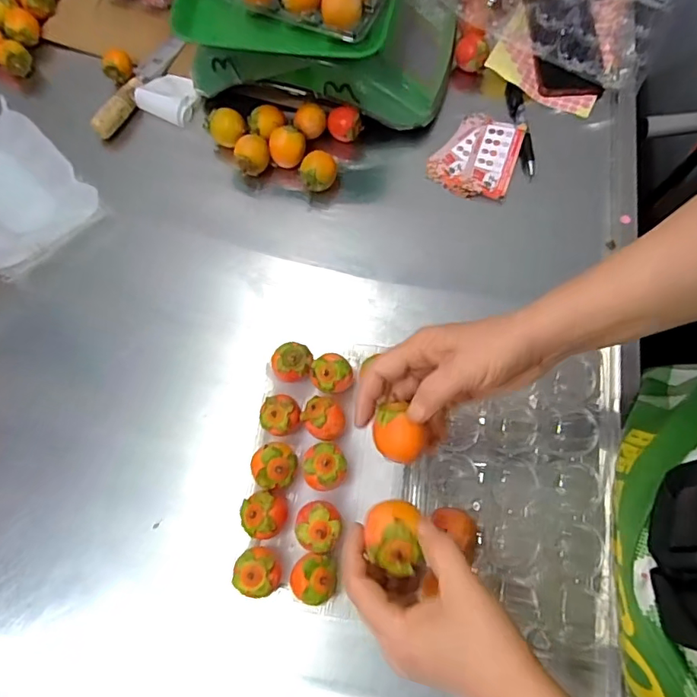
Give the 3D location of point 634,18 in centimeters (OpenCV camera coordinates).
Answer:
(33.3, -38.4, 59.2)

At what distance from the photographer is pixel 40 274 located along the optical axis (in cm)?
53.5

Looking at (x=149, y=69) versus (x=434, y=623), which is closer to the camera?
(x=434, y=623)

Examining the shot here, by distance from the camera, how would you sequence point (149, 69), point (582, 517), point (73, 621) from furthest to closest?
point (149, 69), point (73, 621), point (582, 517)

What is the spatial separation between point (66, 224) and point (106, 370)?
0.178 metres

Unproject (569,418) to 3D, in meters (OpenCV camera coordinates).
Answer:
(0.190, 0.060, 0.436)

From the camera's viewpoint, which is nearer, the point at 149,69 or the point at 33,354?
the point at 33,354

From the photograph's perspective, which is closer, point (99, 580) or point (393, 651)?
point (393, 651)

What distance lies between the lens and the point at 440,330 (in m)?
0.351

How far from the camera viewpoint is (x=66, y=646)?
435 mm

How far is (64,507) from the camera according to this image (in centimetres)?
47.0

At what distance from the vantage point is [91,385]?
1.672ft

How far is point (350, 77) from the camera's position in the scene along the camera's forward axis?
53.0cm

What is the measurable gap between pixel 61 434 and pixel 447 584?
1.298 feet

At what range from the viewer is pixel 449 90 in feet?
2.078

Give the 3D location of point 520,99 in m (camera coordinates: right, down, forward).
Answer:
(0.197, -0.287, 0.585)

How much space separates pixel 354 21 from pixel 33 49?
1.453ft

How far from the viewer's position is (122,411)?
1.660ft

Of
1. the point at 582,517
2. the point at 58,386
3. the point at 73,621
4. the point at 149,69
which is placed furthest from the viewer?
the point at 149,69

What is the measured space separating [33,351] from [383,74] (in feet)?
1.529

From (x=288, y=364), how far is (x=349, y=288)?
0.378 ft

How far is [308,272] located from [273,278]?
0.038 meters

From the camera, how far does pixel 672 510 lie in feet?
1.030
